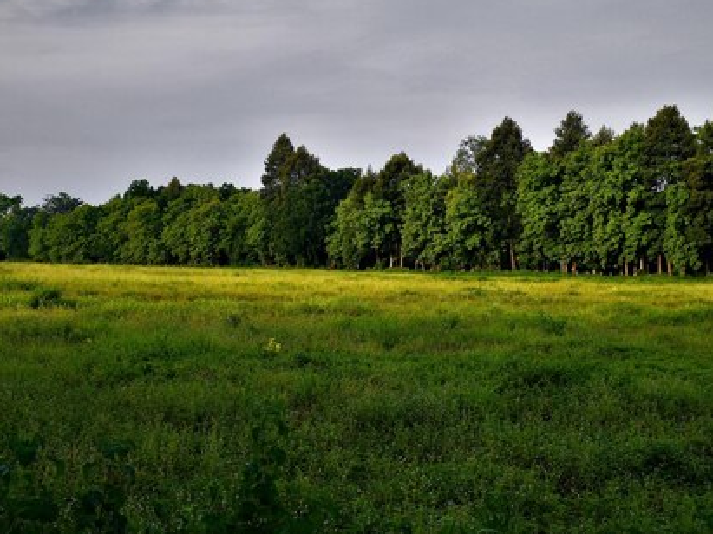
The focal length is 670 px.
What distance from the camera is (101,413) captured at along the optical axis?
8.61m

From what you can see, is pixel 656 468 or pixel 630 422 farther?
pixel 630 422

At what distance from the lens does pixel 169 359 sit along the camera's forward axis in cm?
1262

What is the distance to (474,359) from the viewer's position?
12.8m

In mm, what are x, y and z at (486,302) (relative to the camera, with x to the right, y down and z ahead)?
(4970, 1355, 25408)

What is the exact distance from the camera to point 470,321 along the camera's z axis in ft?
60.8

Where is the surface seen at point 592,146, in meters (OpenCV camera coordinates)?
(24.37, -12.44, 67.89)

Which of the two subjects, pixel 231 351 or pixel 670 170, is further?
pixel 670 170

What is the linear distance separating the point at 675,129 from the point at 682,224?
389 inches

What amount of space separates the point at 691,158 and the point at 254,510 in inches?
2469

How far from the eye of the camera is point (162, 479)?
6305mm

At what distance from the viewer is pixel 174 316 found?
19.6m

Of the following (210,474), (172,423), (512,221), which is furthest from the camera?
(512,221)

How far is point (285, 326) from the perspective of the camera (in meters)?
17.2

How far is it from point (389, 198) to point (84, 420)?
71.5 metres

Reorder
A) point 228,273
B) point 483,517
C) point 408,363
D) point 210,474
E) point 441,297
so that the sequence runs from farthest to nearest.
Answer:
point 228,273, point 441,297, point 408,363, point 210,474, point 483,517

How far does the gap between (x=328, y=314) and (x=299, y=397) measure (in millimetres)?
11067

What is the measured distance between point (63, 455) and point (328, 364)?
600cm

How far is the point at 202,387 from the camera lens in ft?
33.1

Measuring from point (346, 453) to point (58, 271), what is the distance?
159 ft

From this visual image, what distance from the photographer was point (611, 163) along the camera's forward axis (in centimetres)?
6182

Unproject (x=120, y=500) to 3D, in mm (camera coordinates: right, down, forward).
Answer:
(-1220, 1213, 3616)

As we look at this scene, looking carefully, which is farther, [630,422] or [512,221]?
[512,221]
